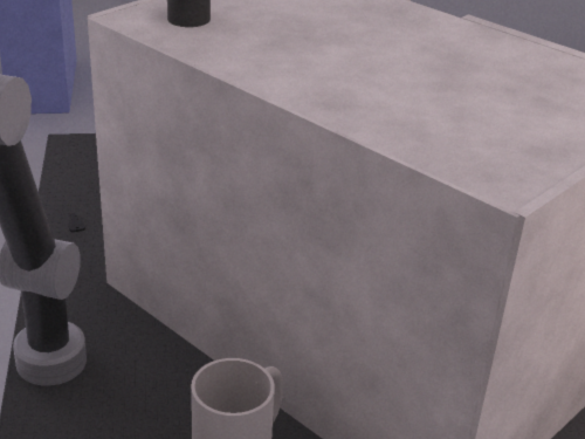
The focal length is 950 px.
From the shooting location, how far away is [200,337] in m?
1.004

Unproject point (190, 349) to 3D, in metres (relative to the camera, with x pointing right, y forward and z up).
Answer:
(-0.110, 1.014, -0.140)

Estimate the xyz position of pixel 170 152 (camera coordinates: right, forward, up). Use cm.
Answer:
(-11.9, 91.5, 6.5)

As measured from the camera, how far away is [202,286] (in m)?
0.963

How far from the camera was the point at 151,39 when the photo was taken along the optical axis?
2.919 ft

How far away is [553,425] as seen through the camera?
923mm

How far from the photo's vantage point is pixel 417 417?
807mm

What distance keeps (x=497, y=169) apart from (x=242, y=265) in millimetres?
286

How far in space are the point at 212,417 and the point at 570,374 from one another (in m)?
0.341

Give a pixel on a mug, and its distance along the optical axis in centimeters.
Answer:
(233,438), 79.1 centimeters

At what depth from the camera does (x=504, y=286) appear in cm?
69.2

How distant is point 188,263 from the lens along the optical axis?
3.168ft

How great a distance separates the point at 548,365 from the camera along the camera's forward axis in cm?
83.2

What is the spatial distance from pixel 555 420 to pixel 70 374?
1.573 ft
